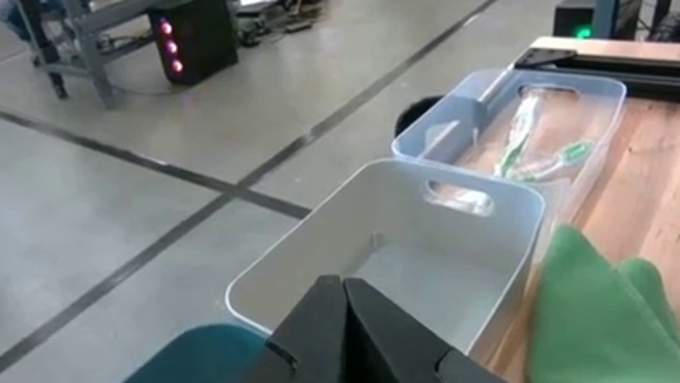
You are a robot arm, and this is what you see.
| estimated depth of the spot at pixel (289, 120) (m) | 2.9 |
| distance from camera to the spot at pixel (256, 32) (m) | 4.1 |
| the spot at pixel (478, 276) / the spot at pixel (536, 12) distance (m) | 3.9 |
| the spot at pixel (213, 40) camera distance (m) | 3.6 |
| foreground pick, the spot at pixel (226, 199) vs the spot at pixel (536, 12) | spot at pixel (226, 199) |
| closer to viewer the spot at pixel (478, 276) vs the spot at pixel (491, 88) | spot at pixel (478, 276) |
